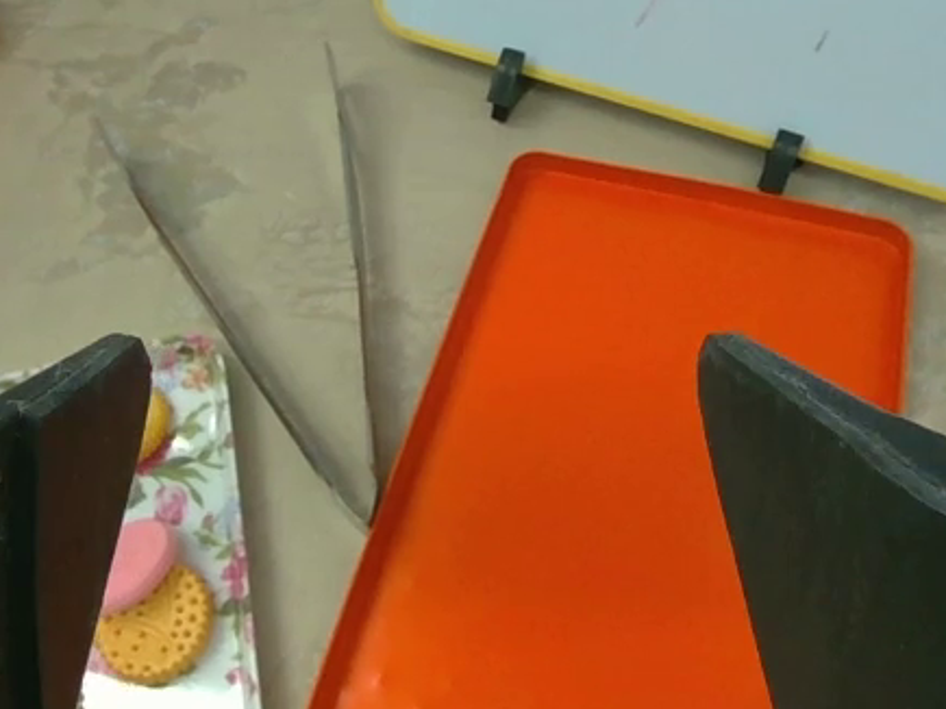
Prompt: Poking the yellow patterned cookie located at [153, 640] so it moves away from the image's vertical centre line: right or left side?
1. right 2. left
Response: 1. right

Prompt: Turning the picture 90 degrees clockwise into portrait, which half would hold the yellow patterned cookie, the top or bottom?
1. bottom 2. top
Response: 2. top

